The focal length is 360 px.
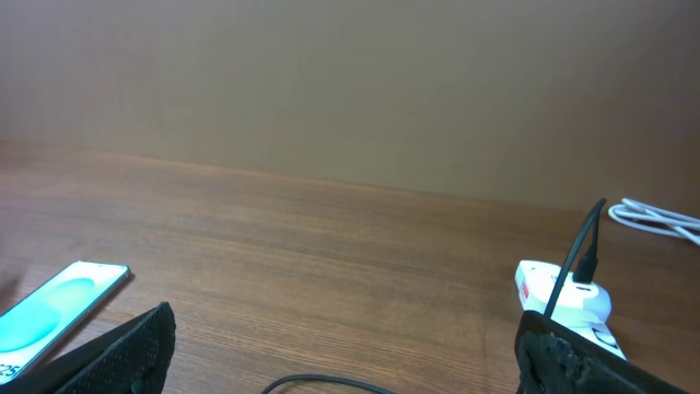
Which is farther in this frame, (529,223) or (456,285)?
(529,223)

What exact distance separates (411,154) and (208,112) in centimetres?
37.1

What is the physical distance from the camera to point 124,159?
68.9cm

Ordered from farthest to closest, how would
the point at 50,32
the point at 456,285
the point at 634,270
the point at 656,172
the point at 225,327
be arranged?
1. the point at 50,32
2. the point at 656,172
3. the point at 634,270
4. the point at 456,285
5. the point at 225,327

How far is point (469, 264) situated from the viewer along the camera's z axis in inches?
17.34

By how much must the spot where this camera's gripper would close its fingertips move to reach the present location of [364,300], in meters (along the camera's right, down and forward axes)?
(0.019, 0.074, 0.276)

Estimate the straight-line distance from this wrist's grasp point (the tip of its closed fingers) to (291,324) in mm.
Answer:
262

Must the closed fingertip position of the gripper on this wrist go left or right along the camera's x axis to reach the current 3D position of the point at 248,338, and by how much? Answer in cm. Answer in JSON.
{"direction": "left", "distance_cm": 8.8}

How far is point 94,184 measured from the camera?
58.3 cm

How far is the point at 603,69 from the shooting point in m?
0.493

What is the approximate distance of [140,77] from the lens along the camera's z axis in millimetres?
634

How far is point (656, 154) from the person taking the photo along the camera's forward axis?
0.527 m

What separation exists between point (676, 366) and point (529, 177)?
0.319 m

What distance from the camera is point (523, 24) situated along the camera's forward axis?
1.602 ft

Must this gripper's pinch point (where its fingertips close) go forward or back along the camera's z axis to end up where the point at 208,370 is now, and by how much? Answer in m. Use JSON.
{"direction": "forward", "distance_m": 0.192}

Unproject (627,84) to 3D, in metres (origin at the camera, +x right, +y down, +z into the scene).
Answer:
(0.396, -0.157, 0.495)

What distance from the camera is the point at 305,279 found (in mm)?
397

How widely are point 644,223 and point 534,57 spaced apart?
1.034 ft

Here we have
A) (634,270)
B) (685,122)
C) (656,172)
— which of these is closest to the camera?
(634,270)

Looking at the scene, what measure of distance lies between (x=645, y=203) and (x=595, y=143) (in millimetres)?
134

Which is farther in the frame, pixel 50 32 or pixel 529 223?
pixel 50 32

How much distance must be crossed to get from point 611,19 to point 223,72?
578 mm

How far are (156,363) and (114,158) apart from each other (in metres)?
0.741

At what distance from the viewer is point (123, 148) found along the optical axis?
2.331ft

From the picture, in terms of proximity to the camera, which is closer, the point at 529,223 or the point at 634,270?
the point at 634,270

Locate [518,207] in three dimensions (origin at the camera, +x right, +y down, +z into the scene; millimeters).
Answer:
(287, 19, 588)

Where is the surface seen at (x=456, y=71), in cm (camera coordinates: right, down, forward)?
(16.5, -18.6, 53.1)
